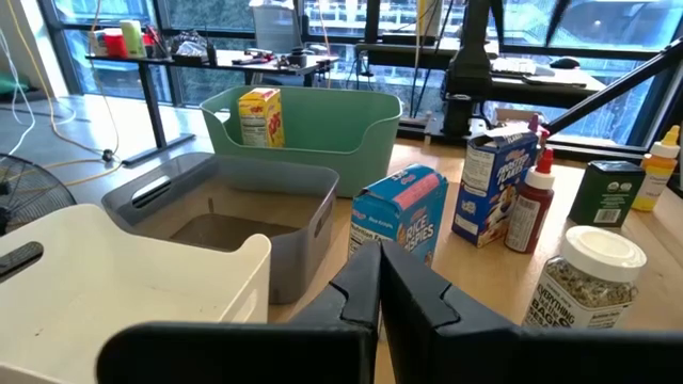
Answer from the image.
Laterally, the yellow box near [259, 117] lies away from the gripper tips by 13.2 centimetres left.
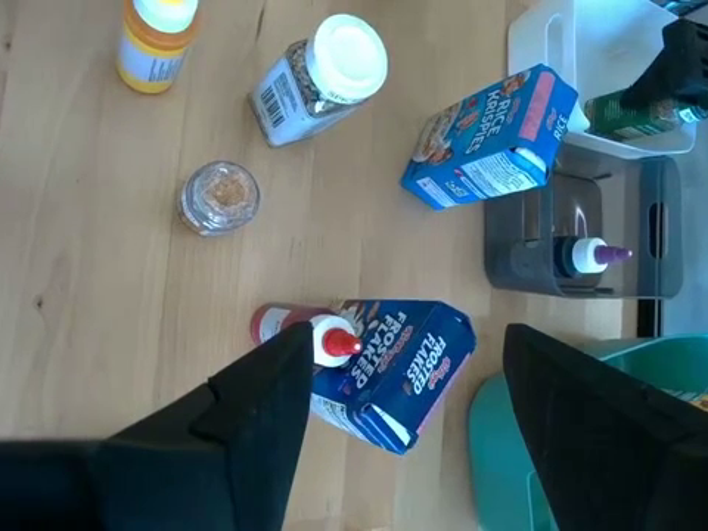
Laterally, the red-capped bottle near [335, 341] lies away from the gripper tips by 2.9 centimetres left.
